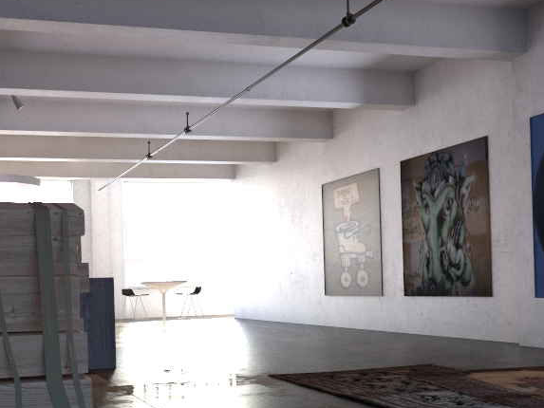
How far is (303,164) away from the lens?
17033 mm

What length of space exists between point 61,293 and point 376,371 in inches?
174

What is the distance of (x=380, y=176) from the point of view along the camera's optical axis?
46.0ft

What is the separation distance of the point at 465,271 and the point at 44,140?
904 cm

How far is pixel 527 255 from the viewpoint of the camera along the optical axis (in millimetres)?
10125

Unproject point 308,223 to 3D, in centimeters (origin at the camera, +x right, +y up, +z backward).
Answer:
(71, -39, -1679)

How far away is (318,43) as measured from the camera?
8.72 m

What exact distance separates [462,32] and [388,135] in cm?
390

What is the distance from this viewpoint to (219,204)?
2406cm

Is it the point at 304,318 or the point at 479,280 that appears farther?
the point at 304,318

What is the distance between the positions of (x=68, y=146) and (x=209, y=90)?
5923mm

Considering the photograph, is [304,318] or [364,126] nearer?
[364,126]

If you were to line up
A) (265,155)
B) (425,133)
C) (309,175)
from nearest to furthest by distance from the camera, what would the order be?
(425,133) → (309,175) → (265,155)

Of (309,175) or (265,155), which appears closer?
(309,175)

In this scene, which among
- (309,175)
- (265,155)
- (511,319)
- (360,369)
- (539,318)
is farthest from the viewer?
(265,155)

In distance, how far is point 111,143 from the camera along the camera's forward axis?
56.4ft

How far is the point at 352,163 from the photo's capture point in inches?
590

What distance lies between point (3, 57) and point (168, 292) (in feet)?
42.6

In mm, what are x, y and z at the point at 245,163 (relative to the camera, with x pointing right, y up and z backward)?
(-587, 867, -18454)

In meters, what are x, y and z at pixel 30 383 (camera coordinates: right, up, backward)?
(-0.99, -0.74, -3.38)

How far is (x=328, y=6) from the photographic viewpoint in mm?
9407

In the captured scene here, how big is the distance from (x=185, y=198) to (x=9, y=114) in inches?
404

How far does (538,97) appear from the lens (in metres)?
10.0
